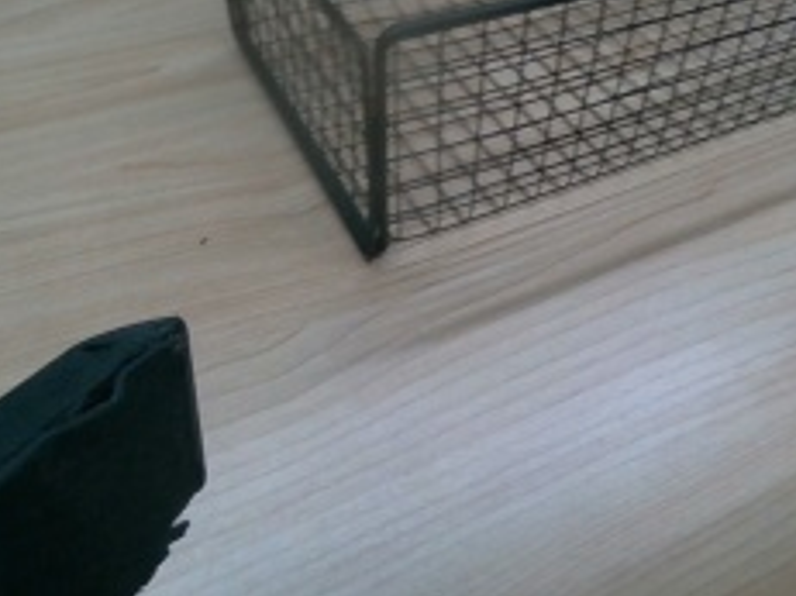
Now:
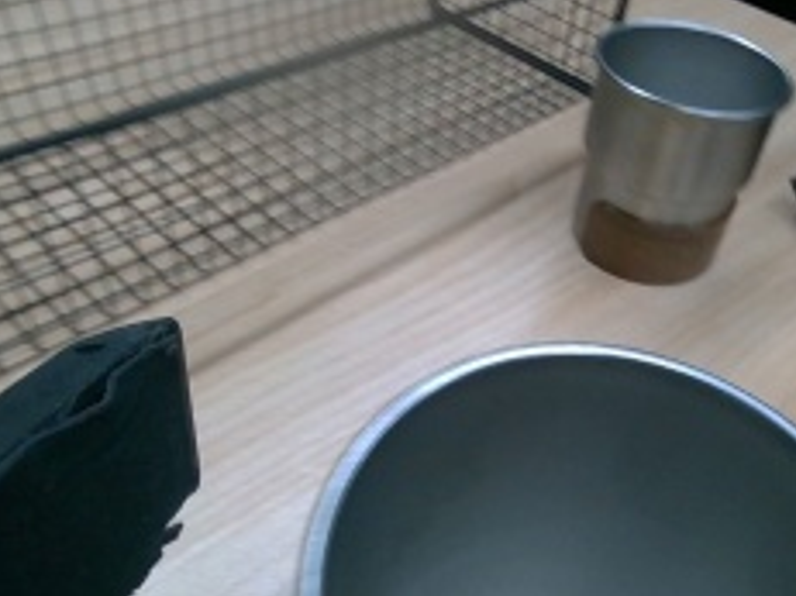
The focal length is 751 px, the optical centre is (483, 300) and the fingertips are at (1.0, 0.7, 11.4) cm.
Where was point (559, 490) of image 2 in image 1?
out of view
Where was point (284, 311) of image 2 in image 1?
[725, 210]
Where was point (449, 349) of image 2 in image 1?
out of view
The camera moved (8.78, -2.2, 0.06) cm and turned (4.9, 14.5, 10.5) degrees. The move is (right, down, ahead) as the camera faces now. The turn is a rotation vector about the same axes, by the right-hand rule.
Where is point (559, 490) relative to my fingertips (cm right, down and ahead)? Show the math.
In image 1: out of view, so can't triangulate
Depth by eye: about 15.6 cm
Right of the camera = (x - centre x) * depth / focal length = (559 - 483) * 15.6 / 751 = 1.6 cm
Down from the camera = (y - centre y) * depth / focal length = (490 - 300) * 15.6 / 751 = 3.9 cm
From the fingertips = (right, down, depth) - fingertips = (1.6, 3.9, 15.6) - (1.0, 0.7, 11.4) = (0.6, 3.2, 4.2) cm
Between the fingers? no
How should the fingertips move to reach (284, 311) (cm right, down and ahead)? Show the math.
In image 1: (725, 210)
Lens distortion: small
Without the rotation = (725, 210) rotated by (-4.9, -14.5, -10.5) degrees = (514, 254)
Disparity in x = 514 - 284 = 230 px
Pixels from centre = 514 - 483 = 31 px
Depth = (focal length * move right - pixels from centre * move ahead) / disparity = (751 * 8.78 - 31 * 0.06) / 230 = (6593.78 - 1.86) / 230 = 6591.92 / 230 = 28.7 cm
Right of the camera = (x - centre x) * depth / focal length = (284 - 483) * 28.7 / 751 = -7.6 cm
Down from the camera = (y - centre y) * depth / focal length = (311 - 300) * 28.7 / 751 = 0.4 cm
From the fingertips = (right, down, depth) - fingertips = (-7.6, 0.4, 28.7) - (1.0, 0.7, 11.4) = (-8.6, -0.3, 17.3) cm
Between the fingers? no
